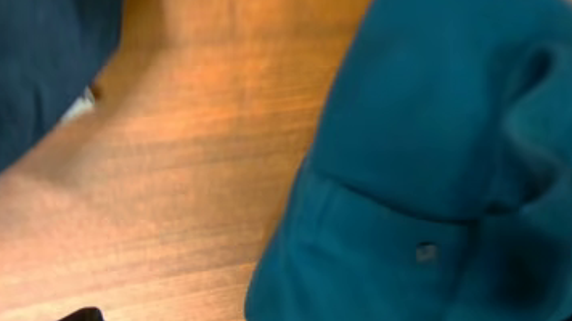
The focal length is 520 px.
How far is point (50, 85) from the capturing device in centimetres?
24.3

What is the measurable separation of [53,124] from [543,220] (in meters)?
0.246

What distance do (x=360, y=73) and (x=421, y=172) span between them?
0.062 m

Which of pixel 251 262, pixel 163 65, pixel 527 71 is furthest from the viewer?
pixel 251 262

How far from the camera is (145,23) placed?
0.294 m

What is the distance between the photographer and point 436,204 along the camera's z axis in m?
0.273

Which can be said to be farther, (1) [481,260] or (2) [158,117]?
(2) [158,117]

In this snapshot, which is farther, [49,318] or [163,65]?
[49,318]

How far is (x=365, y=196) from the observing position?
0.273 meters

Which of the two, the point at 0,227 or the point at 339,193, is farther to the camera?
the point at 0,227

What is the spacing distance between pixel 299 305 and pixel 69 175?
0.483 feet

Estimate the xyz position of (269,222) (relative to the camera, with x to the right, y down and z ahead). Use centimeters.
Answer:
(-0.9, 3.7, 32.3)

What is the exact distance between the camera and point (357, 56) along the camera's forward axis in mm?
272

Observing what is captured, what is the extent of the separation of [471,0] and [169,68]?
0.551 feet

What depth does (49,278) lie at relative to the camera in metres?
0.325

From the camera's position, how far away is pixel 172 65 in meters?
0.299

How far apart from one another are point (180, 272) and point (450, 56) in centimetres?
20.2

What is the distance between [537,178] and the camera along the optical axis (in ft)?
0.860

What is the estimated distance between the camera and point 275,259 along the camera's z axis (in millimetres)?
286

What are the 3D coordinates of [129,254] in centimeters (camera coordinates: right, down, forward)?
(-9.0, 5.5, 32.4)

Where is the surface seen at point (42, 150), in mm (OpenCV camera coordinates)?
(-131, -6, 307)

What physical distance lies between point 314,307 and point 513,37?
17.9 cm

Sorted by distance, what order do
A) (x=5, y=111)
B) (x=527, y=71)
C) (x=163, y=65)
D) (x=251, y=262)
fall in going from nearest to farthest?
(x=5, y=111) < (x=527, y=71) < (x=163, y=65) < (x=251, y=262)
